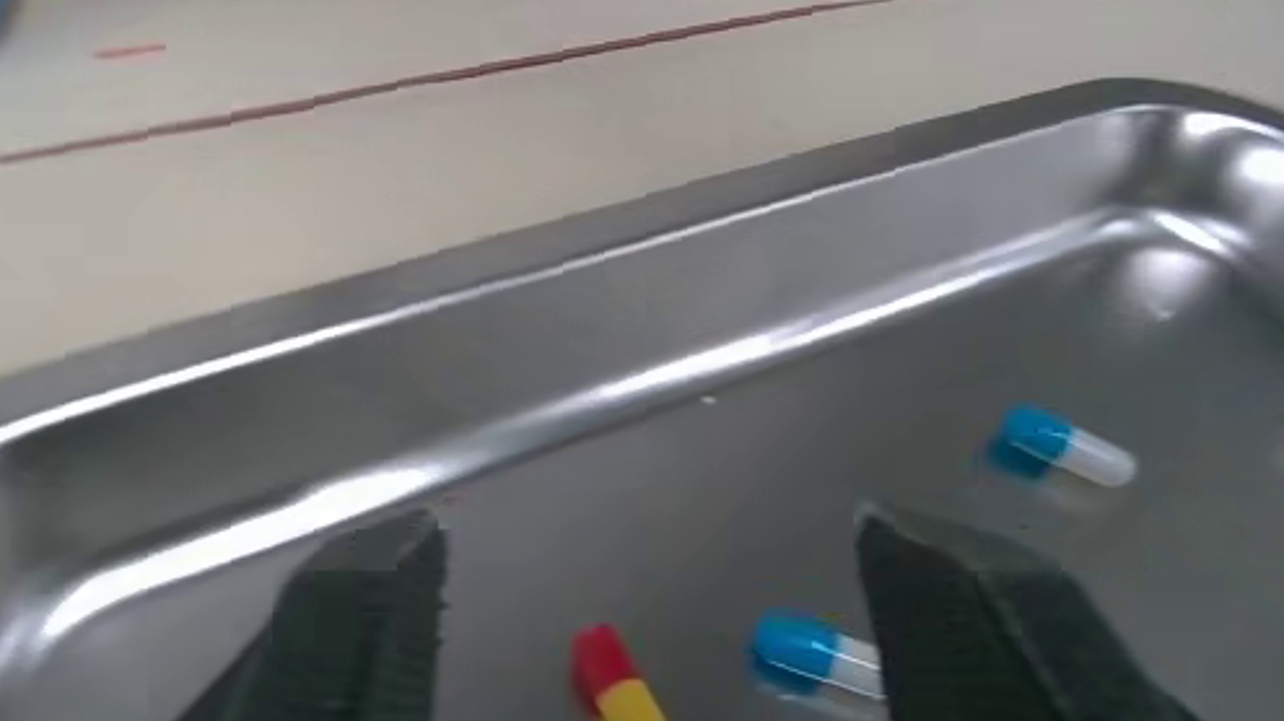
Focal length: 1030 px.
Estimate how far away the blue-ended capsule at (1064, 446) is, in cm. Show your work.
True size ≈ 2.3 cm
Endpoints: (1008, 418), (1128, 478)
Apparent size = √((1128 - 1008)² + (478 - 418)²) = 134 px
Distance = focal length · true size / apparent size = 1030 · 2.3 / 134 = 17.7 cm
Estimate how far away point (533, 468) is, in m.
0.169
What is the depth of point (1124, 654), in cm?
7.1
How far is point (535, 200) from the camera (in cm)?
21.3
